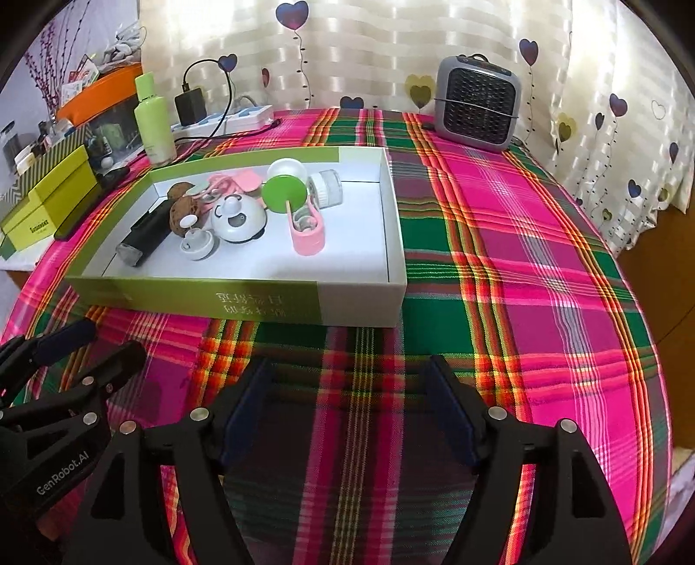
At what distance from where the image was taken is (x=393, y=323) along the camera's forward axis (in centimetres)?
13.2

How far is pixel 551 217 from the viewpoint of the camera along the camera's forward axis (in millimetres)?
208

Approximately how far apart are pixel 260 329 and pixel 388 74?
1.704 ft

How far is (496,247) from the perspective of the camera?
175 millimetres

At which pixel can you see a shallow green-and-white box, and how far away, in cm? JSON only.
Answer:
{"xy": [243, 300], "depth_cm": 12.1}

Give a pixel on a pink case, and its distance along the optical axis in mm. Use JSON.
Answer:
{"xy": [306, 228], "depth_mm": 172}

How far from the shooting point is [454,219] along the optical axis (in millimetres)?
192

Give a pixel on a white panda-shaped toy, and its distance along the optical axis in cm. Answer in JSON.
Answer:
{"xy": [236, 217], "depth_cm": 16.7}

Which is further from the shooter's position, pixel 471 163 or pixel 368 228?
pixel 471 163

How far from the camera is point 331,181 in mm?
180

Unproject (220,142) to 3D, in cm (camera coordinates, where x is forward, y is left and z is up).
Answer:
(32.5, 18.9, 22.5)

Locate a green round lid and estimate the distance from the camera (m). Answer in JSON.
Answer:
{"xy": [284, 194], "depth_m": 0.181}

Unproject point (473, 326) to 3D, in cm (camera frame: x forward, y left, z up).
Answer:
(13.5, -7.1, -1.9)

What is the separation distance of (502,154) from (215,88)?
58.1cm

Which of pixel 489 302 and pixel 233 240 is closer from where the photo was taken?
pixel 489 302

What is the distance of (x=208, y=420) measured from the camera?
67 millimetres

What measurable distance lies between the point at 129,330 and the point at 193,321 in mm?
54

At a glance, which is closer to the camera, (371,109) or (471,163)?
(471,163)

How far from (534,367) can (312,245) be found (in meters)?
0.150

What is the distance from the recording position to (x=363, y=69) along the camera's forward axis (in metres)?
0.371

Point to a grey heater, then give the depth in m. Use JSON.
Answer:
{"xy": [475, 104], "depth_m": 0.256}

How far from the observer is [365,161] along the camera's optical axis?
0.669ft
